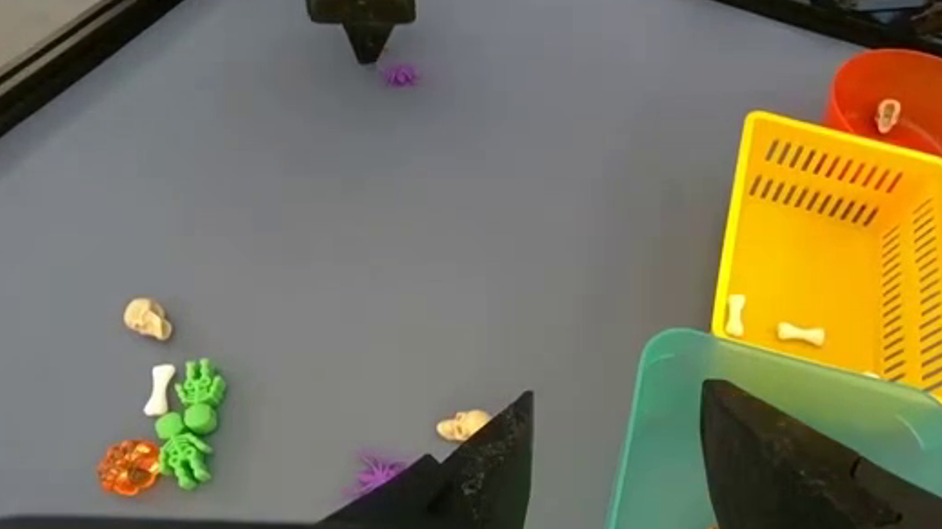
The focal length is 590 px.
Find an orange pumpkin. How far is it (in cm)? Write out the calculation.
Location: (126, 466)
Opposite edges: (128, 440), (128, 495)
Apparent size = 495 - 440 = 55 px
True size: about 2.3 cm
Distance from the camera = focal length * true size / apparent size = 590 * 2.3 / 55 = 24.7 cm
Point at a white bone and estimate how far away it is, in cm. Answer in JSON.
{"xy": [162, 391], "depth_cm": 26.9}
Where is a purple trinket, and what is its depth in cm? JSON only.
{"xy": [400, 75], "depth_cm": 39.7}
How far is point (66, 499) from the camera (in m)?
0.247
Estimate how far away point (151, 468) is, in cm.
25.0
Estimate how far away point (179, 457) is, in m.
0.250
